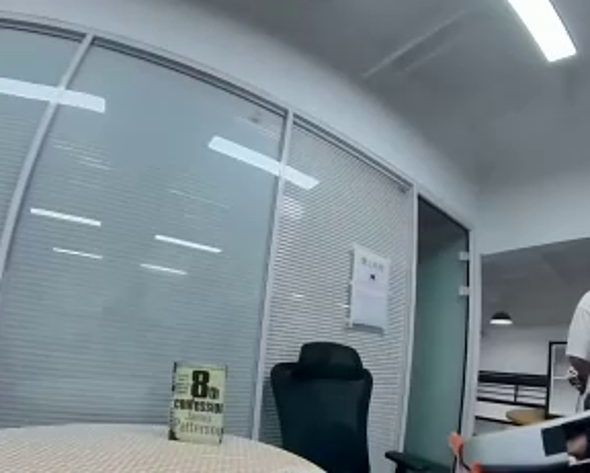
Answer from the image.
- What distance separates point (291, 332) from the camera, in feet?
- 4.7 feet
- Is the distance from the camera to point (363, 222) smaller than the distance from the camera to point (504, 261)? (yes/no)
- yes
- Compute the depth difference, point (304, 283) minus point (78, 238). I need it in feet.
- 1.6 feet
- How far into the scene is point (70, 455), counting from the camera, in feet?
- 1.7 feet
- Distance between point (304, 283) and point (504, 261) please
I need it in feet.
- 7.7 feet
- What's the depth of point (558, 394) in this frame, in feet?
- 4.3 feet
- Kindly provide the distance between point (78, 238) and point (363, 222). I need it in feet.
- 4.9 feet
